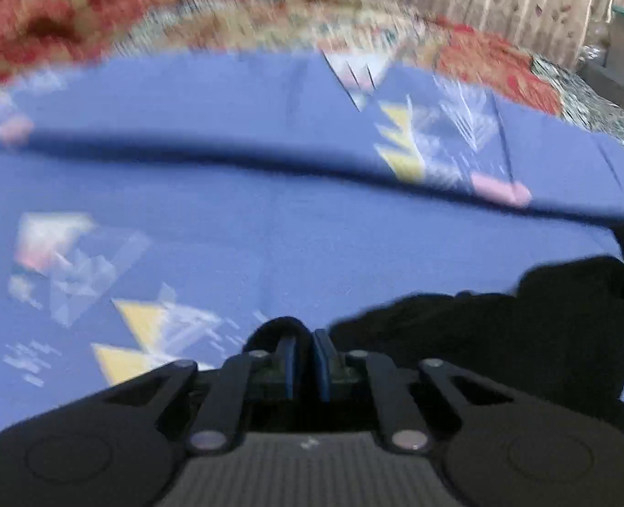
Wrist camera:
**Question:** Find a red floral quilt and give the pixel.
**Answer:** (70, 12)

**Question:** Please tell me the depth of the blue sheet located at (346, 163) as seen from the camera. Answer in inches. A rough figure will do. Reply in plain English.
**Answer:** About 14 inches from the camera.

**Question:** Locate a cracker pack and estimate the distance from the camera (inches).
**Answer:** I can't tell, because I don't see any cracker pack.

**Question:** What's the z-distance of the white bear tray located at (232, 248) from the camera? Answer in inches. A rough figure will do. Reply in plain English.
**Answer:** The camera can't see the white bear tray from here.

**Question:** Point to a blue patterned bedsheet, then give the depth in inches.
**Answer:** (254, 228), 11 inches

